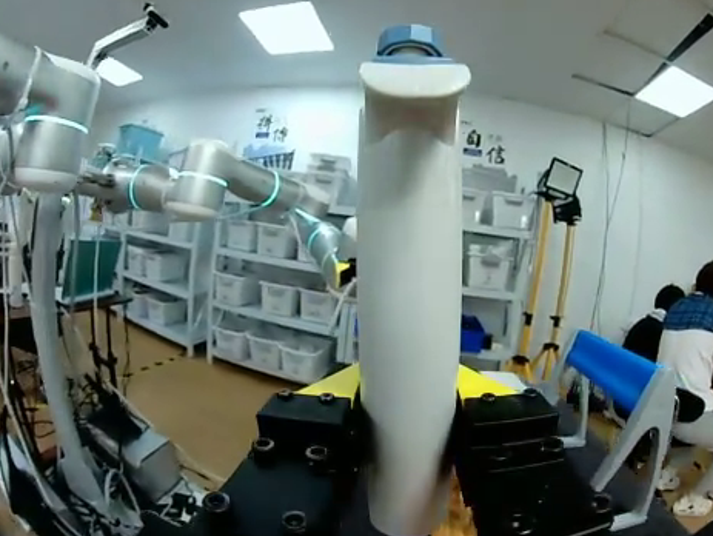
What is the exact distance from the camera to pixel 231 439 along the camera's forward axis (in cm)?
154.4

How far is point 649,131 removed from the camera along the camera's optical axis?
1954 mm

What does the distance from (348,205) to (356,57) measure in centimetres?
125.3

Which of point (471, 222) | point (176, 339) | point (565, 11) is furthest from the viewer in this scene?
point (176, 339)

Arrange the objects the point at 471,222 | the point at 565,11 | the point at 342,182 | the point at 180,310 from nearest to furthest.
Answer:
the point at 565,11
the point at 471,222
the point at 342,182
the point at 180,310

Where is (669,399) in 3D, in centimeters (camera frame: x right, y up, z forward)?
(35.2, -16.7, 22.2)

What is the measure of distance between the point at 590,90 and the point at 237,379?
3.609 metres

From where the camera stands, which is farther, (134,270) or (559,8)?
(134,270)

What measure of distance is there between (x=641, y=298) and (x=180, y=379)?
394.1 centimetres

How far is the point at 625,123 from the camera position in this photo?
202.7cm

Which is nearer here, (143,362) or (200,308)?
(143,362)

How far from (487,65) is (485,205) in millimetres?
1132

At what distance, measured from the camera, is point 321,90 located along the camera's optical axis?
2.799 metres

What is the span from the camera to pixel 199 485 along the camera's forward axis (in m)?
1.098

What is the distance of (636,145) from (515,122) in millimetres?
1328

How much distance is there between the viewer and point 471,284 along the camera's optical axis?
2.031 metres

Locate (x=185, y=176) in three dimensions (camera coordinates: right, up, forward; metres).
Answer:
(-0.390, 0.194, 0.637)

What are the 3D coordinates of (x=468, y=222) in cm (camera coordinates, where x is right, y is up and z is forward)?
(73.8, 30.0, 204.3)

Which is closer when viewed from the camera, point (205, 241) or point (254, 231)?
point (254, 231)

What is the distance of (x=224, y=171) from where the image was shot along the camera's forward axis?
26.91 inches

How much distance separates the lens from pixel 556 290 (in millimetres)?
2294

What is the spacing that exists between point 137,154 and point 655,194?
5.245 m

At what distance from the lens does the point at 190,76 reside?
8.989ft
